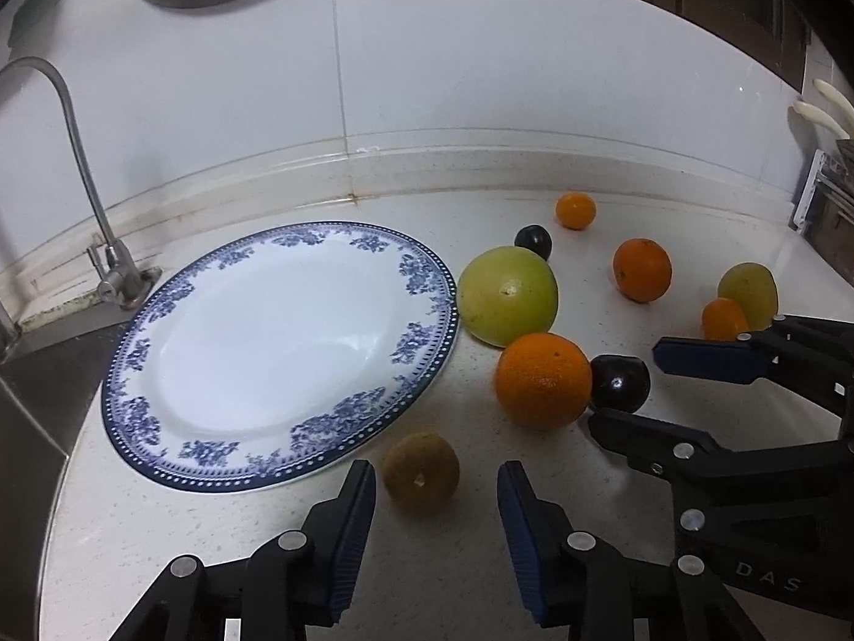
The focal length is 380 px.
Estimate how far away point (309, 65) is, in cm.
23.4
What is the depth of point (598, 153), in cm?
32.9
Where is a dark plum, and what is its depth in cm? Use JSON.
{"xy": [620, 383], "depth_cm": 14.4}
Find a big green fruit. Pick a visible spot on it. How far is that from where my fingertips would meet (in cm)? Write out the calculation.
Where the fingertips would meet: pixel (435, 472), depth: about 13.1 cm
Big green fruit: pixel (508, 295), depth: about 15.9 cm
Forward = object depth - fingertip depth = 15.9 - 13.1 = 2.8 cm
Right of the fingertips: about 3.2 cm
Down from the fingertips: about -6.9 cm
Distance = sqrt(forward^2 + right^2 + down^2) = sqrt(2.8^2 + 3.2^2 + (-6.9)^2) = 8.1 cm
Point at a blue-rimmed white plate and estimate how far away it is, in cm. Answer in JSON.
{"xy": [134, 357], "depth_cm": 17.6}
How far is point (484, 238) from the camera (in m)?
0.27
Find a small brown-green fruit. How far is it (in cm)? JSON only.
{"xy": [420, 474], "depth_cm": 11.6}
